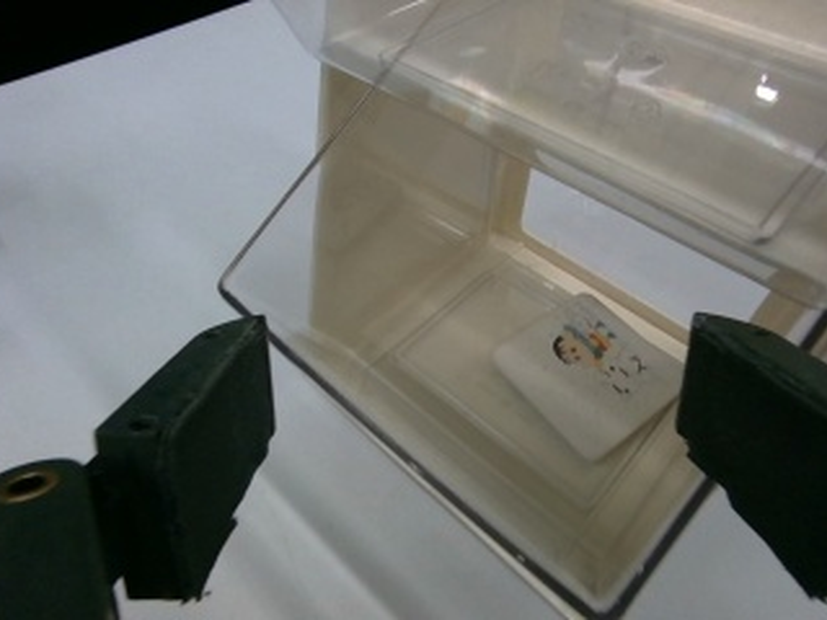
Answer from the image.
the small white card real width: 5.8 cm
